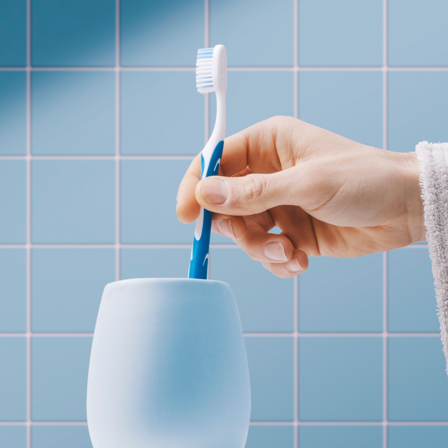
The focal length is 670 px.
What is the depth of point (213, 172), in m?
0.439
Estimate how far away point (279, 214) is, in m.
0.603
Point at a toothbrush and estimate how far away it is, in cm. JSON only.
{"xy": [211, 151], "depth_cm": 42.6}
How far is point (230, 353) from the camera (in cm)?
36.5
